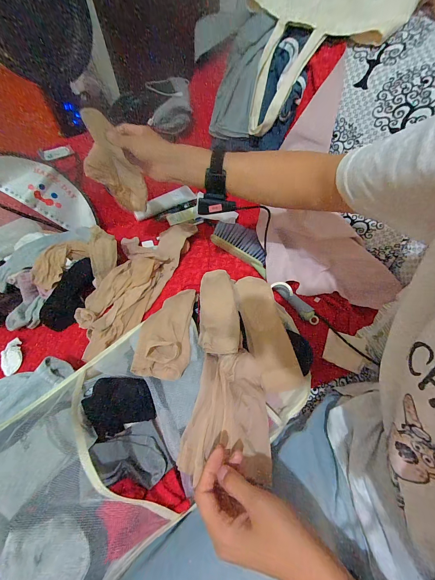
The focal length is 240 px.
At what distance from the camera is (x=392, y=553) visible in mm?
272

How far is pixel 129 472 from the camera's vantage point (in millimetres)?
358

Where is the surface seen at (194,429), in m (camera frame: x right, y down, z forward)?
(-0.036, 0.218, 0.371)

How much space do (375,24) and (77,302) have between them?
0.841 m

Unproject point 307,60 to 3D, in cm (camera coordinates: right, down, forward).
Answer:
(18.9, -48.2, 50.1)

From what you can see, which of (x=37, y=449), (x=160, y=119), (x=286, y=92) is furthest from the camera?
(x=160, y=119)

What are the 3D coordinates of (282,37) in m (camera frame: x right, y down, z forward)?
(0.144, -0.559, 0.526)

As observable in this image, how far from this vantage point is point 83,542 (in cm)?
29.2

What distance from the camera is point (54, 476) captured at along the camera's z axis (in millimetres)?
333

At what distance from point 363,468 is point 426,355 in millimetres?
223

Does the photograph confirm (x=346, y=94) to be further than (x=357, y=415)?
Yes

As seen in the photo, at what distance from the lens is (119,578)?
0.309 meters

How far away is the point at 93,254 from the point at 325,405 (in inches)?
24.61

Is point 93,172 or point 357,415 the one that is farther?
point 93,172

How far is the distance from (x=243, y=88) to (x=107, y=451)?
85.4cm

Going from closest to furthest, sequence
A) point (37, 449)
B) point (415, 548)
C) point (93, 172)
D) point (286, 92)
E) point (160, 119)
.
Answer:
1. point (415, 548)
2. point (37, 449)
3. point (93, 172)
4. point (286, 92)
5. point (160, 119)

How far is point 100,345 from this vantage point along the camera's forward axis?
49.5 centimetres

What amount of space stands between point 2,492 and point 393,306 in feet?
2.340

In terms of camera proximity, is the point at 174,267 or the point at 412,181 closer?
the point at 412,181

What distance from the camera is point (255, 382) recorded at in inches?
17.69

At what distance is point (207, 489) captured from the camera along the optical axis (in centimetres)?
26.7

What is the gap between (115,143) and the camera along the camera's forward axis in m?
0.428

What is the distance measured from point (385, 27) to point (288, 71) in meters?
0.179
